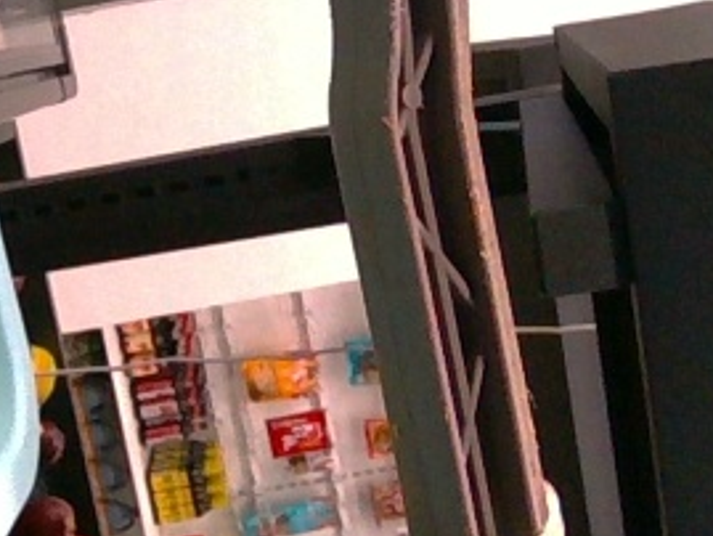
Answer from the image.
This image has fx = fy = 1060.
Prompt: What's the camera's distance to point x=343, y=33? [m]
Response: 0.122m

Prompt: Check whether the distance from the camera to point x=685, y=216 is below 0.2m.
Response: No

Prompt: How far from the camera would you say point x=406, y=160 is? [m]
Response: 0.124m

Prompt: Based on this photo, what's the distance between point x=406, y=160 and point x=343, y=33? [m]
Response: 0.017m

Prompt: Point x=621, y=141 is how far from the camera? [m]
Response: 0.359m

